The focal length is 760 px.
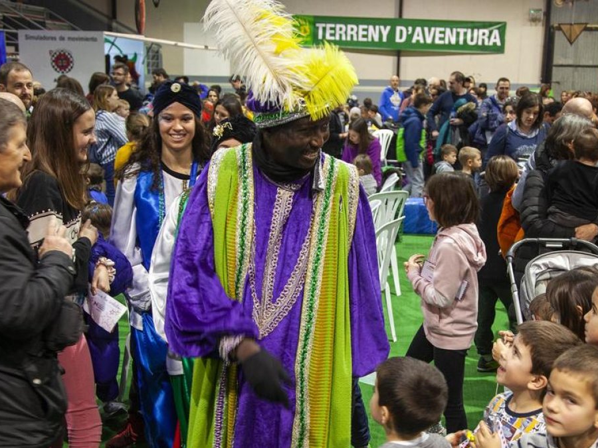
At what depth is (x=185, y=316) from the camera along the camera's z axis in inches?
88.1

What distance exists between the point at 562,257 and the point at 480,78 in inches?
700

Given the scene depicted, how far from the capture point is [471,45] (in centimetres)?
2040

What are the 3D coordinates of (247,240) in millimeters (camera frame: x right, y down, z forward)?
(-157, 51, 2328)

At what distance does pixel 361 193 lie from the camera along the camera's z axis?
2.49 metres

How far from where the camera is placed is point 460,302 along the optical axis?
367cm

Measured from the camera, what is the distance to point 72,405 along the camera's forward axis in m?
2.97

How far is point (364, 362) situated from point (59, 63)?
10.1m

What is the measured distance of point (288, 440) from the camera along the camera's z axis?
2.37 m

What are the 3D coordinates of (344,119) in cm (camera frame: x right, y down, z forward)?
(74, -170, 1238)

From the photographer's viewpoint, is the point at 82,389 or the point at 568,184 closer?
the point at 82,389

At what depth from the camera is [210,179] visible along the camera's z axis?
238 cm

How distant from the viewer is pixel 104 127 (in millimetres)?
6192

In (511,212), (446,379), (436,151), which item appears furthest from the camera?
(436,151)

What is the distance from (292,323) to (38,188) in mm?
1082

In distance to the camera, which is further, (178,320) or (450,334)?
(450,334)

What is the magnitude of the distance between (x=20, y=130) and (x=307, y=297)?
3.20 feet

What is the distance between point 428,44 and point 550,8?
11.1 feet

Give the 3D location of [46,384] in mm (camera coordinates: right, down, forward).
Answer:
(-754, 481, 2298)

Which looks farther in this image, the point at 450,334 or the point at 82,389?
the point at 450,334

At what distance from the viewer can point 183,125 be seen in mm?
3320

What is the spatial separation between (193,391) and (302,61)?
1104mm

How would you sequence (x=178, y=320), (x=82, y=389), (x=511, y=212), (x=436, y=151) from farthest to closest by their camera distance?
(x=436, y=151) → (x=511, y=212) → (x=82, y=389) → (x=178, y=320)
